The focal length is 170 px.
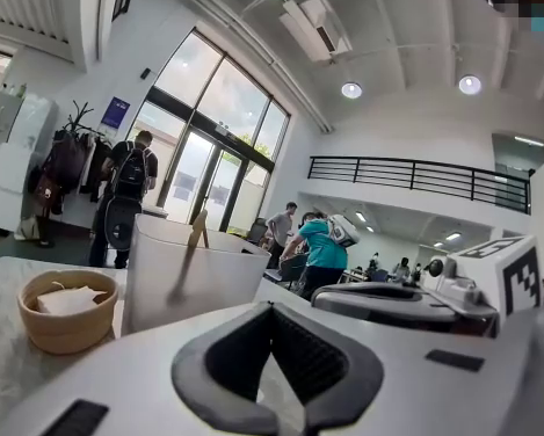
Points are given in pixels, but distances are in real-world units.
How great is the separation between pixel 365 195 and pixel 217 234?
191.40 inches

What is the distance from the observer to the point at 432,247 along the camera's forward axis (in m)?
6.190

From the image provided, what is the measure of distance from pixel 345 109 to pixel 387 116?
60.28 inches

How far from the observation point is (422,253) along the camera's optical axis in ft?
21.125

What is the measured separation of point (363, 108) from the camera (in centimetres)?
487.1

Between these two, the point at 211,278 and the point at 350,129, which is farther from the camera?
the point at 350,129

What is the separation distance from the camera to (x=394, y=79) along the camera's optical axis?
3729 millimetres

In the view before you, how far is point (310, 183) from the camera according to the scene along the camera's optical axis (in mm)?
5682

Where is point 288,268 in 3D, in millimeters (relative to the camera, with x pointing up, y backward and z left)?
(-638, -2165, -206)

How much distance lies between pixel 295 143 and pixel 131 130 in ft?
14.187

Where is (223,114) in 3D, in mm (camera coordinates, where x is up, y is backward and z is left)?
(2387, -3606, 1109)

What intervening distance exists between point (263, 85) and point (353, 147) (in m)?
3.211

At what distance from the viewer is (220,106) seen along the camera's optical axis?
11.556ft

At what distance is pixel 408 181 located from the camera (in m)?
3.861

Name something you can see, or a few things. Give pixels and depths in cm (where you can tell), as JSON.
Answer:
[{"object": "wooden hanger", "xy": [196, 233]}, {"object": "container", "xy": [188, 280], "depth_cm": 33.9}]

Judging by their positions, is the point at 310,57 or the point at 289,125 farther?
the point at 289,125

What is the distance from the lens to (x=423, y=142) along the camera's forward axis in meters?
3.651

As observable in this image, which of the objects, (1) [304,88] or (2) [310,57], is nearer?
(2) [310,57]
